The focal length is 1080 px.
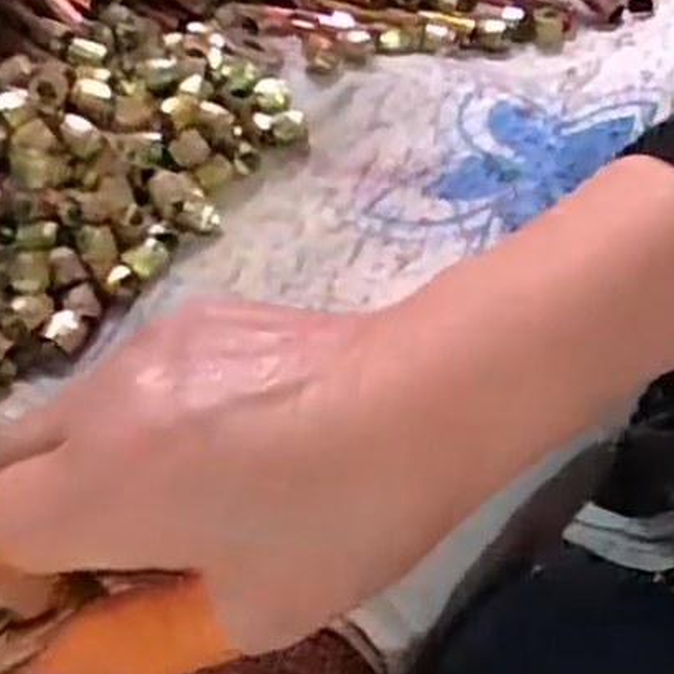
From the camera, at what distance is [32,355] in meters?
0.362

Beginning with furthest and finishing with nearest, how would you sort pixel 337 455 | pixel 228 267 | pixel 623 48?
pixel 623 48
pixel 228 267
pixel 337 455

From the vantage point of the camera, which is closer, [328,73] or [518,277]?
[518,277]

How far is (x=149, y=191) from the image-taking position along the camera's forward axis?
39.2cm

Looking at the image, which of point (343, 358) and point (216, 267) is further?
point (216, 267)

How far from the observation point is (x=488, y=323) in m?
0.247

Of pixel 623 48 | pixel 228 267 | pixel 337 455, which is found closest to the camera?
pixel 337 455

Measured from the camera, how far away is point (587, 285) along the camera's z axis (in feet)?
0.808

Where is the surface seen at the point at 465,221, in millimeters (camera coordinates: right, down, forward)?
(45, -40, 368)

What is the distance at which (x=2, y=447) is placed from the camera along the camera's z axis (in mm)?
254

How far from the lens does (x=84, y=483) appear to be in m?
0.236

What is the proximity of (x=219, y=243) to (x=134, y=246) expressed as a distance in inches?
1.11

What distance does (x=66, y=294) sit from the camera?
0.372 meters

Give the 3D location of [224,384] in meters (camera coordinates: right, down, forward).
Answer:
(-0.024, 0.011, 0.243)

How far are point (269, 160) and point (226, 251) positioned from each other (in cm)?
5.1

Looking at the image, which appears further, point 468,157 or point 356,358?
point 468,157

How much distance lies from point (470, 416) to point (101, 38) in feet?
0.877

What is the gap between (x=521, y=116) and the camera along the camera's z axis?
0.397 m

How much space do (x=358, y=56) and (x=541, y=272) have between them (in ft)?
0.699

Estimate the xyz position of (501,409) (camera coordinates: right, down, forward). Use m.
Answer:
(0.038, 0.017, 0.247)

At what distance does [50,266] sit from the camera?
36.9 cm

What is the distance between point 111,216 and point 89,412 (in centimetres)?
15.7
